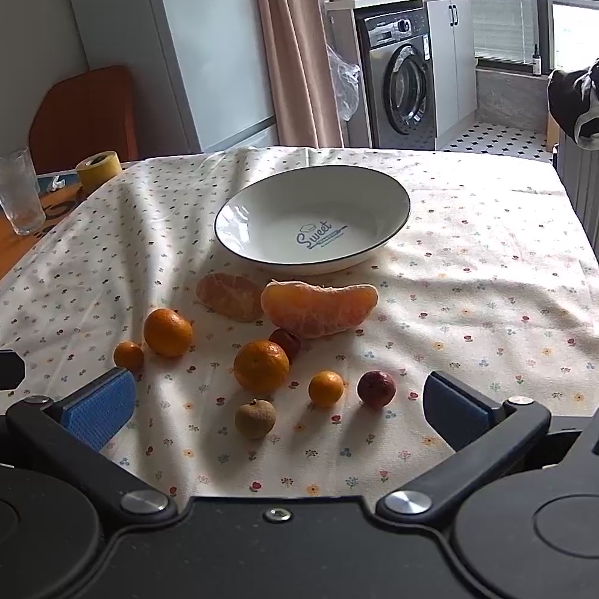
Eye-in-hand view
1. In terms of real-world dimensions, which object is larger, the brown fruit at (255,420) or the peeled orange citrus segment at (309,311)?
peeled orange citrus segment
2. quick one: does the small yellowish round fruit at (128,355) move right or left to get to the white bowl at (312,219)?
right
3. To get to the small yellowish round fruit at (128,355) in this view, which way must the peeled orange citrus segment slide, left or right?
left
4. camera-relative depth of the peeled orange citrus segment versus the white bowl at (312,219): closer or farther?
closer
